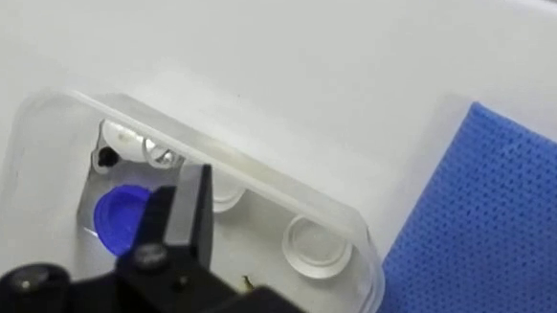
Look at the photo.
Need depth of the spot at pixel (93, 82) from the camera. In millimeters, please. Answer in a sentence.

From where the picture was taken, the spot at pixel (93, 82) is about 350 mm away.

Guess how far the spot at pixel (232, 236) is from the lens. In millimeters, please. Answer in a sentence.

The z-distance from the camera to the spot at pixel (232, 236) is 352 mm.

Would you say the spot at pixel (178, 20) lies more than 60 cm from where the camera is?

nope

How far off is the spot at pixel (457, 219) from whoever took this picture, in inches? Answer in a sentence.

From the lens, the spot at pixel (457, 219) is about 11.7 in away.

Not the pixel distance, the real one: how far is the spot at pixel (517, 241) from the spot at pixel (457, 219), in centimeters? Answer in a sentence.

The vector from the spot at pixel (517, 241) to the spot at pixel (457, 219) has a length of 2.5 cm.

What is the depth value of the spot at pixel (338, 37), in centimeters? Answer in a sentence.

The distance from the camera to the spot at pixel (338, 37) is 30.2 cm.

